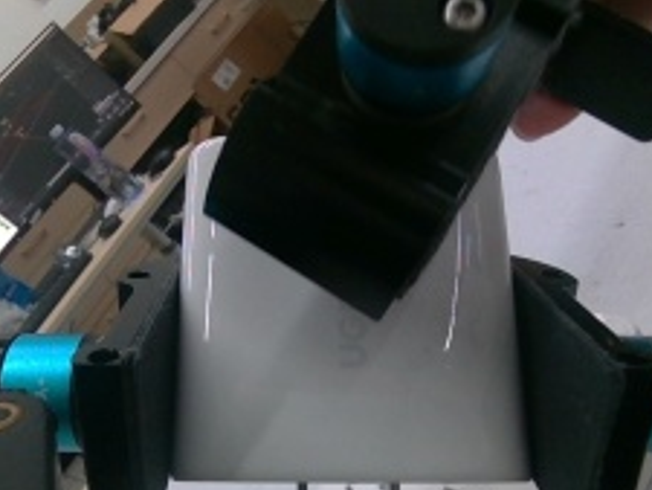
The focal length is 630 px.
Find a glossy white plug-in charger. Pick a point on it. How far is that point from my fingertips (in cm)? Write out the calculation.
Where the fingertips would meet: pixel (338, 340), depth: about 11.4 cm
Glossy white plug-in charger: pixel (328, 395), depth: about 8.5 cm
Forward = object depth - fingertip depth = 8.5 - 11.4 = -2.9 cm
Right of the fingertips: about -0.4 cm
Down from the fingertips: about 0.6 cm
Total distance = sqrt(forward^2 + right^2 + down^2) = sqrt((-2.9)^2 + (-0.4)^2 + 0.6^2) = 3.0 cm
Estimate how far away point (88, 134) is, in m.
1.765
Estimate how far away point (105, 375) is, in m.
0.068
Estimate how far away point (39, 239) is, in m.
2.217
